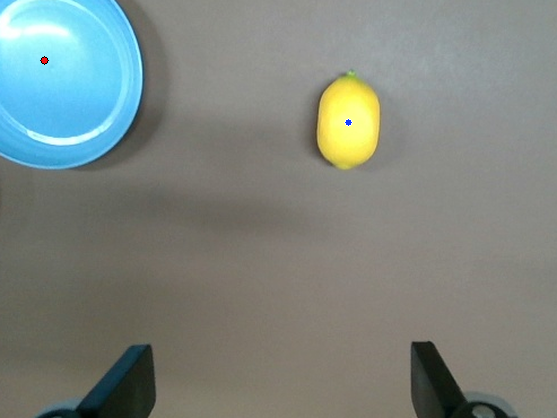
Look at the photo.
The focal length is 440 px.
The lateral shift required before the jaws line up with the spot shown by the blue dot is 4.6 centimeters to the right.
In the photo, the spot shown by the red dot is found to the left of the gripper.
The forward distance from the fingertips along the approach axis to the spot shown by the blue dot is 23.9 centimeters.
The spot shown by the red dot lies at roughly 43.3 centimeters from the camera.
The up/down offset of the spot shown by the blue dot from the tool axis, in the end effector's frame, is 9.2 centimeters up.
